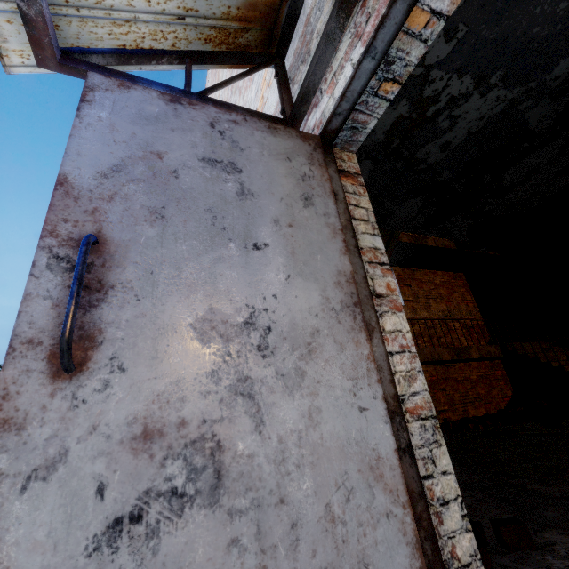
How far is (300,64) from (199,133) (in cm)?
125

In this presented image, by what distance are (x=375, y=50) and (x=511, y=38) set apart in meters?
1.91

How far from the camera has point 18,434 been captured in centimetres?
69

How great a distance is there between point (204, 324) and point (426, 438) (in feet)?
3.29

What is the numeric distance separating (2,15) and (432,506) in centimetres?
281

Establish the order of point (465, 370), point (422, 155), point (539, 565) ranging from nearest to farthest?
1. point (539, 565)
2. point (422, 155)
3. point (465, 370)

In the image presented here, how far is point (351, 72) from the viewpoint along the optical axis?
4.71 feet

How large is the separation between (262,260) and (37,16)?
1578mm

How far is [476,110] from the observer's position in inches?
111

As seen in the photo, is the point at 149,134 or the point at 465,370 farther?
the point at 465,370

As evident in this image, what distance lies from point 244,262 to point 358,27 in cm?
132

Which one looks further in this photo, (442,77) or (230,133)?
(442,77)

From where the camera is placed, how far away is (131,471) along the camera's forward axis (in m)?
0.73

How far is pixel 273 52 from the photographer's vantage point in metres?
2.37

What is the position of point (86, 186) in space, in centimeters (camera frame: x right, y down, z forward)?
(-71, -35, 102)

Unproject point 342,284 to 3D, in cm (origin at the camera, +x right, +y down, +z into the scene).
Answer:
(26, 0, 126)

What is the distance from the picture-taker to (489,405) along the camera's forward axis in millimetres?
9055

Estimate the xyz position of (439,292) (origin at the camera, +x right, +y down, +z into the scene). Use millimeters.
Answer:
(5764, 314, 10570)

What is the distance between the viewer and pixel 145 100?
1.31 metres

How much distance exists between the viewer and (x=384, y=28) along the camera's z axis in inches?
49.4

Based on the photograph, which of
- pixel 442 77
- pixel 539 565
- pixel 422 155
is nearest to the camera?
pixel 539 565

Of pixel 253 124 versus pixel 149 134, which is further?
pixel 253 124

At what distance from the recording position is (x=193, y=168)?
1240mm
